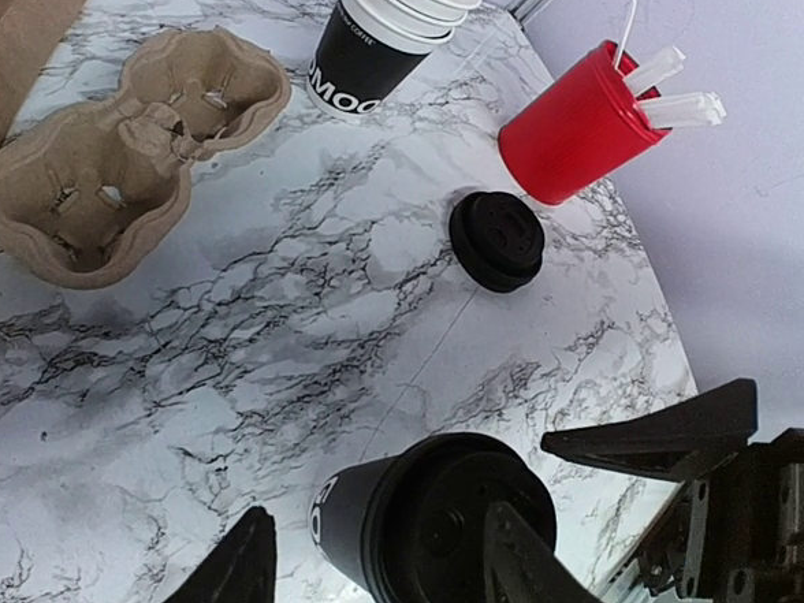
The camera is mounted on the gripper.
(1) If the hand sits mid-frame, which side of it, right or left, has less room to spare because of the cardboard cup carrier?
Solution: left
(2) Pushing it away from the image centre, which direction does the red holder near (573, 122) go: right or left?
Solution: right
